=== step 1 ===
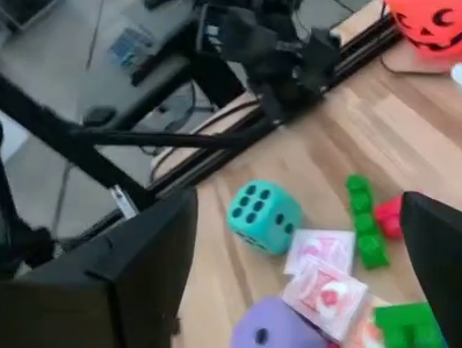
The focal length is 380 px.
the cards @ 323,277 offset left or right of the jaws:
2.3 in to the right
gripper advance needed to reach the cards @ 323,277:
10.8 in
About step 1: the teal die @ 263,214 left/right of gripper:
Left
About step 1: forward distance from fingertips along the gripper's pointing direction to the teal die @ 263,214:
13.7 in
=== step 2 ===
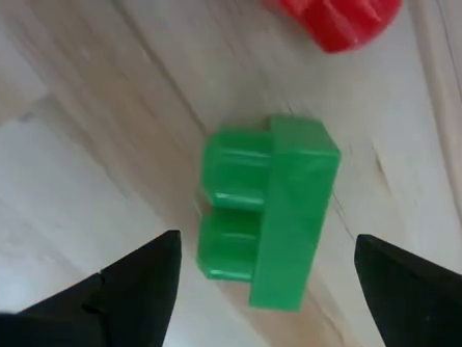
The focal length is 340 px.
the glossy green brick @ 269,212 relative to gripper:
0.0 in to the left / 0.5 in up / 0.1 in back
